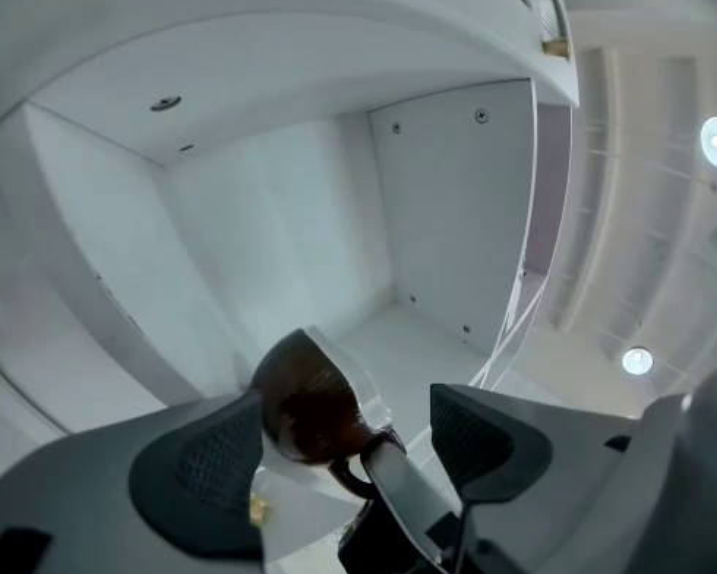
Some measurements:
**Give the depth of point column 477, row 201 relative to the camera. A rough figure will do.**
~25cm

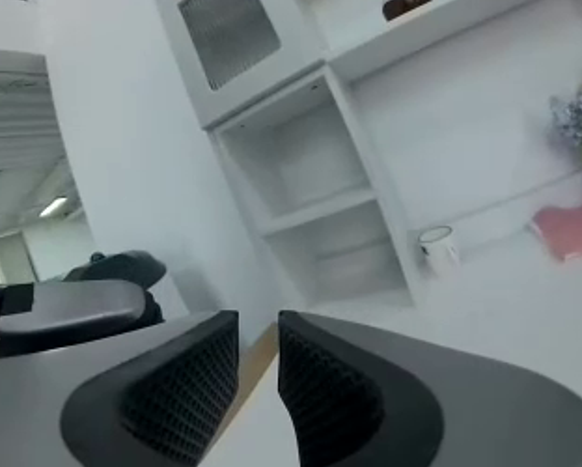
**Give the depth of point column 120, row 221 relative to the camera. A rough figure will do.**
~121cm

